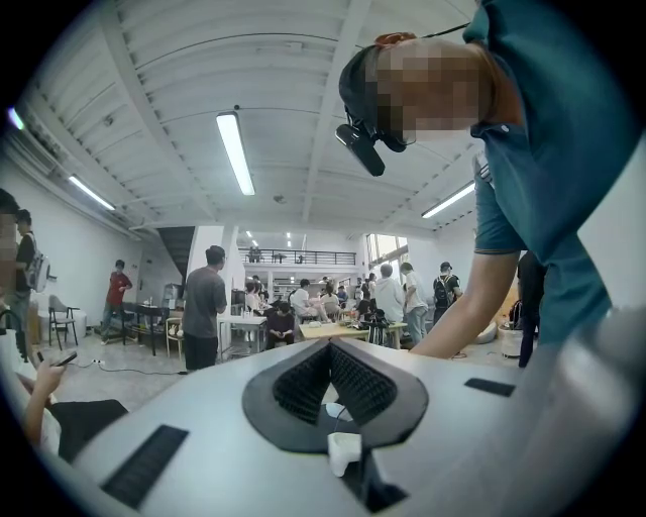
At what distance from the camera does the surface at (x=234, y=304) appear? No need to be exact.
~3.0 metres
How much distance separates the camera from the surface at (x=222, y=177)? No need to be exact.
~1.8 metres
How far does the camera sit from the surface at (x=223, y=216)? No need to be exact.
~2.6 metres
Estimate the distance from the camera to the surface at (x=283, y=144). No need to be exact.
~1.4 metres
